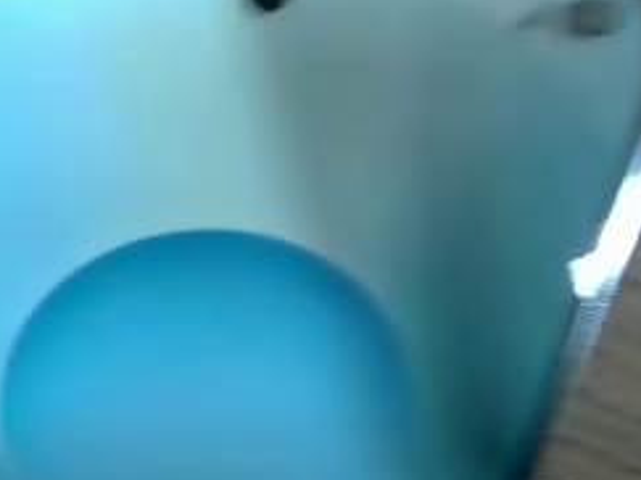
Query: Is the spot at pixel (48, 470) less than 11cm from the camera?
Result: yes
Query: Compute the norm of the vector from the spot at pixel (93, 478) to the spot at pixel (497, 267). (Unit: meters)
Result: 0.047m
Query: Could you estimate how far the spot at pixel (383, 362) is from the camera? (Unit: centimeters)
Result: 9.1cm
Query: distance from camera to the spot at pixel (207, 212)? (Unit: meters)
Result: 0.081m
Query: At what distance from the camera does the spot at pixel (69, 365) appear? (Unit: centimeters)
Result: 8.3cm
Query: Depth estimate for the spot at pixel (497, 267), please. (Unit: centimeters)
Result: 9.1cm
